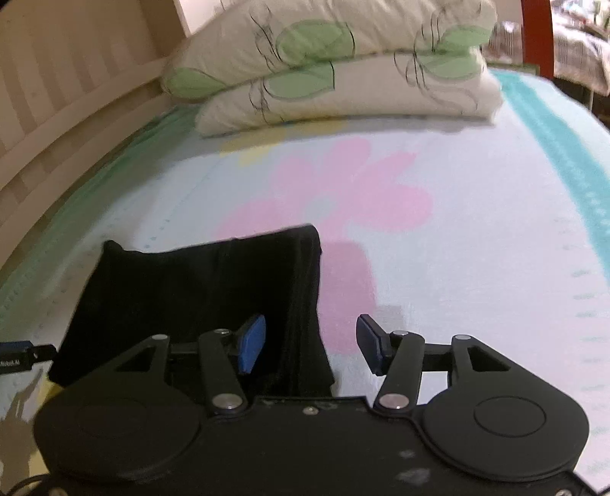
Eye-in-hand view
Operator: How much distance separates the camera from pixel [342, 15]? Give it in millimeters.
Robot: Approximately 357 millimeters.
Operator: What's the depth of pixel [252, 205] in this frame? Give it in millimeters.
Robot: Approximately 374 millimeters.
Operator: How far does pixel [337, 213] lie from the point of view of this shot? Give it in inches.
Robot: Approximately 12.5 inches.
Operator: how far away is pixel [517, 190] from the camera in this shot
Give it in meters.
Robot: Approximately 0.268 meters.
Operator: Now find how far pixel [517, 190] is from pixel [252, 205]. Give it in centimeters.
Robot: Approximately 34.4 centimeters.
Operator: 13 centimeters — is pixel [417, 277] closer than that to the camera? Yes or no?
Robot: No.
